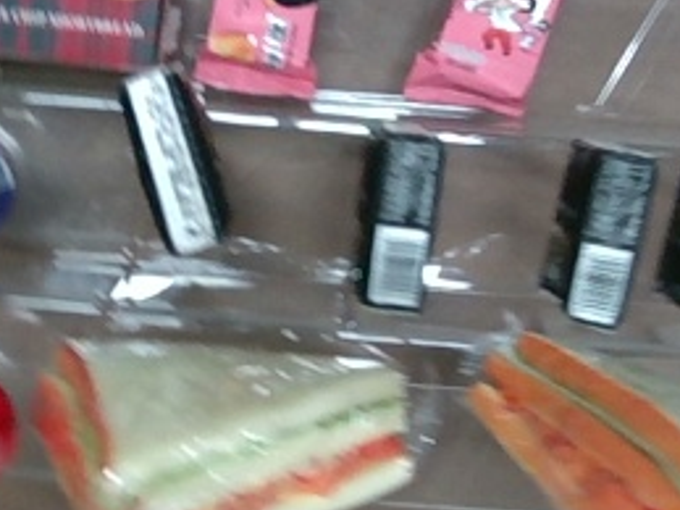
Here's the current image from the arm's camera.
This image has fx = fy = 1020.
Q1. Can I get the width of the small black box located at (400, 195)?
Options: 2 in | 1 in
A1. 1 in

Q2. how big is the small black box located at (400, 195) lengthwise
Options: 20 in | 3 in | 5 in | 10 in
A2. 3 in

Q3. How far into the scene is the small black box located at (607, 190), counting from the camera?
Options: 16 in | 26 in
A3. 16 in

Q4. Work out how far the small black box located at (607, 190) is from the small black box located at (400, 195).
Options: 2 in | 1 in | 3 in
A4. 3 in

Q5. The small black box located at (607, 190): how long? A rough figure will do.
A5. 3 in

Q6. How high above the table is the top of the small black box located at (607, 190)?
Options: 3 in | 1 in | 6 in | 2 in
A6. 6 in

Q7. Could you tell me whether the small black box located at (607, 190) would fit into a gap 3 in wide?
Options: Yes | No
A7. Yes

